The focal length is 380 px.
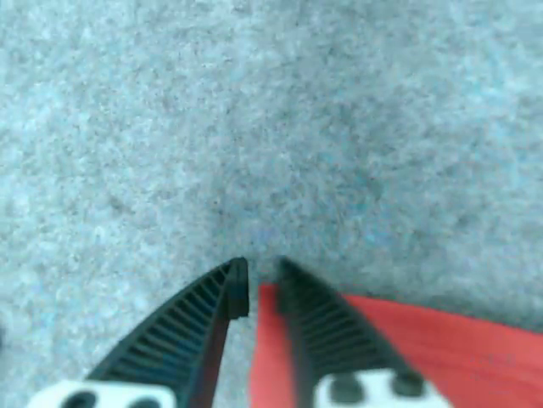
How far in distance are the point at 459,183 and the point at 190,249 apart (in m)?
0.09

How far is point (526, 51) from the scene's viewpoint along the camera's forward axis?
122 mm

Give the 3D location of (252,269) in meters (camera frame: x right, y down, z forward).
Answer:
(-0.006, 0.022, 0.129)

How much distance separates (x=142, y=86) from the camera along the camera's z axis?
0.13 m

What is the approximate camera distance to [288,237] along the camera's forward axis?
0.420ft

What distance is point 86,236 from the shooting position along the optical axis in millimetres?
133

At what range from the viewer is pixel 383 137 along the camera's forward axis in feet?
0.41

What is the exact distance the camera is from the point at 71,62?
0.13 m

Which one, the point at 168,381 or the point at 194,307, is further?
the point at 194,307

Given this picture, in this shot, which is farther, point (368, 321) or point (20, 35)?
point (20, 35)

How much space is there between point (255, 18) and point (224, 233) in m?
0.07

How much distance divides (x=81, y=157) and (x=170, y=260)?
0.05 metres

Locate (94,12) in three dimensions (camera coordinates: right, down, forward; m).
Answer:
(-0.061, -0.067, 0.134)

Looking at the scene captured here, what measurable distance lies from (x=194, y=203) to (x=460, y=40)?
102 mm

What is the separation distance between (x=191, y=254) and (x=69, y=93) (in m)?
0.07

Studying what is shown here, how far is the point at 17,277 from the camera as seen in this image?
0.14 metres

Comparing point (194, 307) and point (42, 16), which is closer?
point (194, 307)

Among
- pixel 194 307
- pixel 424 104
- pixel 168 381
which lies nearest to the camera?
pixel 168 381

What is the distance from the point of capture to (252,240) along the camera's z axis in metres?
0.13

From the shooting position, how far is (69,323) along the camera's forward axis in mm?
133

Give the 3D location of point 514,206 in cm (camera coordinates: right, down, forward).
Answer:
(7.8, 0.0, 12.2)

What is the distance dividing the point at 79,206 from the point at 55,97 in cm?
3.9

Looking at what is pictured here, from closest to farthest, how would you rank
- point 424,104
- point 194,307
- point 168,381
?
point 168,381, point 194,307, point 424,104
